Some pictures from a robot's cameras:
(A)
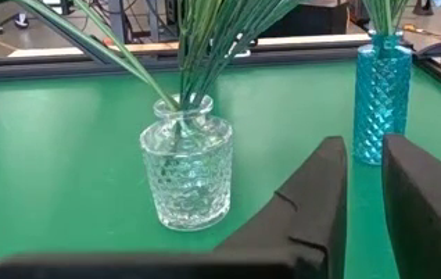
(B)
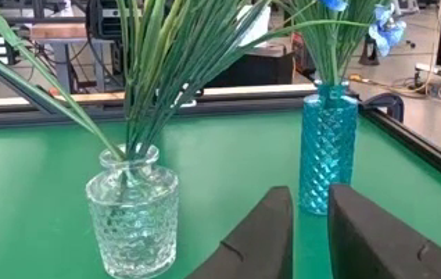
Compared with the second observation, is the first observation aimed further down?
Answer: yes
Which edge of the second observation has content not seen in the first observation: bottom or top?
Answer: top
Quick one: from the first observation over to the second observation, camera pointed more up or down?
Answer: up
